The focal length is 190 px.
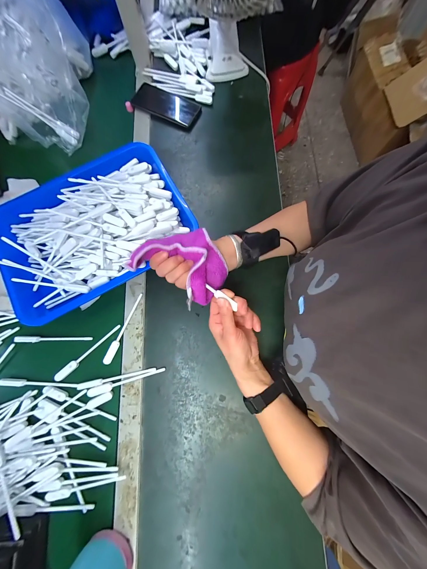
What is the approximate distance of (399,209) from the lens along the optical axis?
0.20 metres

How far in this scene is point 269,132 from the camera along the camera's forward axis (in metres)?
0.47

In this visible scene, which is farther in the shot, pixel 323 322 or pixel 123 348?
pixel 123 348

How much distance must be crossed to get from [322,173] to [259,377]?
1389 mm

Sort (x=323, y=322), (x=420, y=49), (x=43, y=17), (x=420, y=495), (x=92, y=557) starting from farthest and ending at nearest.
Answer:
(x=420, y=49), (x=43, y=17), (x=92, y=557), (x=323, y=322), (x=420, y=495)

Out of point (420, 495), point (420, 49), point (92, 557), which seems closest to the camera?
point (420, 495)

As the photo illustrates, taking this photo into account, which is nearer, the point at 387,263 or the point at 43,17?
the point at 387,263

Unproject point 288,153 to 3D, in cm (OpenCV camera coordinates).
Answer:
(48.4, -85.0, 125.6)

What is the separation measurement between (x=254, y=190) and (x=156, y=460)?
0.56 meters

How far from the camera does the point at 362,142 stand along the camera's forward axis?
1.03 m

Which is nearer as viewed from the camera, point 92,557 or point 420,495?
point 420,495

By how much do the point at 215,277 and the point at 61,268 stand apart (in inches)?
11.96

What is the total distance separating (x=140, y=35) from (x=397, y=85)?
131.8 centimetres

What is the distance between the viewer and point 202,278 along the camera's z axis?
304 millimetres

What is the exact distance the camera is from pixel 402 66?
3.314 feet

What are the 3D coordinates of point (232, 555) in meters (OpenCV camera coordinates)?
(0.031, 0.434, 0.310)

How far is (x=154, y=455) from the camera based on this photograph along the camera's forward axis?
338 millimetres

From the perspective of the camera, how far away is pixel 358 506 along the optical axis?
0.697 ft

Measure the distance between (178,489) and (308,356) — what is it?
0.32m

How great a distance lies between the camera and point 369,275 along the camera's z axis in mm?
201

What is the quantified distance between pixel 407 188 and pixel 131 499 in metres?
0.58

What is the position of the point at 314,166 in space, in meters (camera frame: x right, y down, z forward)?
(0.644, -0.756, 1.238)

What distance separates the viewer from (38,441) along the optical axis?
335mm
